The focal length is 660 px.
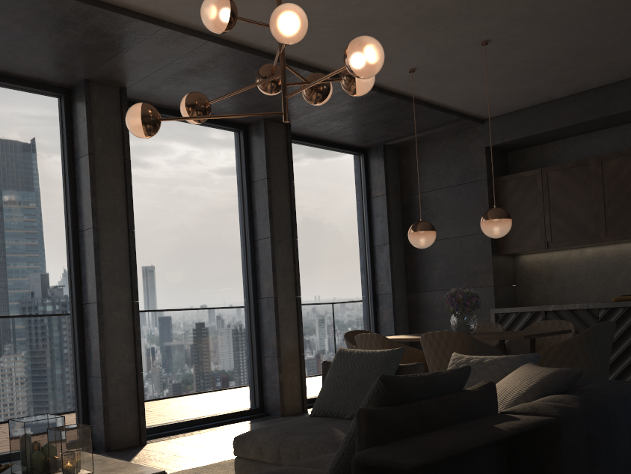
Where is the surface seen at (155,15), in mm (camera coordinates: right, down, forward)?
(-1074, -1468, 4574)

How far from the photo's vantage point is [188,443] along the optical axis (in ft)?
17.3

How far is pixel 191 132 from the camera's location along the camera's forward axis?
6.51m

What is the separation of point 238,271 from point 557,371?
167 inches

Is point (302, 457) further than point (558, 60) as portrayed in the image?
No

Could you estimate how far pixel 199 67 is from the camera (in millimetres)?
5375

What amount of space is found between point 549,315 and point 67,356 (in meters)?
4.72

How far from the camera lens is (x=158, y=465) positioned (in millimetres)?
4507

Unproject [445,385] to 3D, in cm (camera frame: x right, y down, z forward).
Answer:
(47, 54, 237)

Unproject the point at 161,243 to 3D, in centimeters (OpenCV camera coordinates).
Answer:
(-143, 6, 608)

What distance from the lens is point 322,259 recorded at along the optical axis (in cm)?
760

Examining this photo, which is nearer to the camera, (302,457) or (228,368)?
(302,457)

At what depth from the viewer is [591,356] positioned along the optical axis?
4.46 metres

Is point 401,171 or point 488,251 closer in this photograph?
point 488,251

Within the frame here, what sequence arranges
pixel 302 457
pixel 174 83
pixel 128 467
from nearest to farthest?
pixel 128 467
pixel 302 457
pixel 174 83

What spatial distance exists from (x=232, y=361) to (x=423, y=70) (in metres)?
3.24

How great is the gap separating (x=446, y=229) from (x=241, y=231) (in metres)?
2.53

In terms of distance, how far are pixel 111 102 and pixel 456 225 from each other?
4.09m

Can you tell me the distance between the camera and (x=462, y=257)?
7687 mm

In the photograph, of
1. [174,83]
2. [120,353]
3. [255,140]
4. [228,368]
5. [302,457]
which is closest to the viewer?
[302,457]

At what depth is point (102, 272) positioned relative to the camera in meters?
5.34

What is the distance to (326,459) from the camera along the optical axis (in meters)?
2.72

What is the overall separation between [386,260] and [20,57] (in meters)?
4.61
